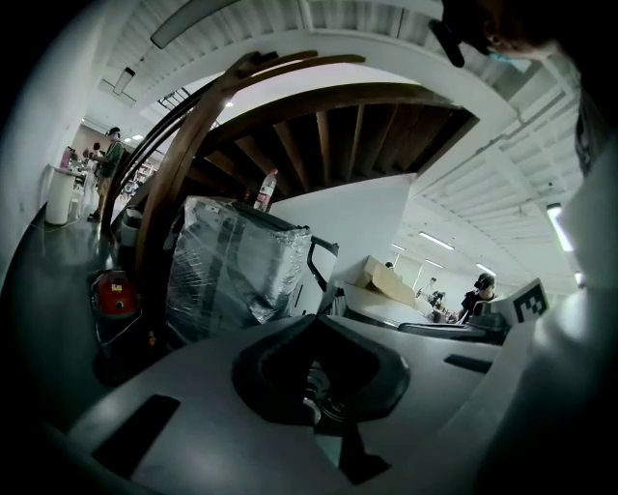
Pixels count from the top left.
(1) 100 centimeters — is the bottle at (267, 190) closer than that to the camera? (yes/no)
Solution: Yes.
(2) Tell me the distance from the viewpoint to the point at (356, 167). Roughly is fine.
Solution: It's roughly 162 centimeters from the lens.
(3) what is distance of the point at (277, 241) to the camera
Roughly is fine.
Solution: Around 59 centimeters.
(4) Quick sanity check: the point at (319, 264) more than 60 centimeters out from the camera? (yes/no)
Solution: Yes.
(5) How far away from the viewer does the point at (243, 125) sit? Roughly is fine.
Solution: Roughly 70 centimeters from the viewpoint.
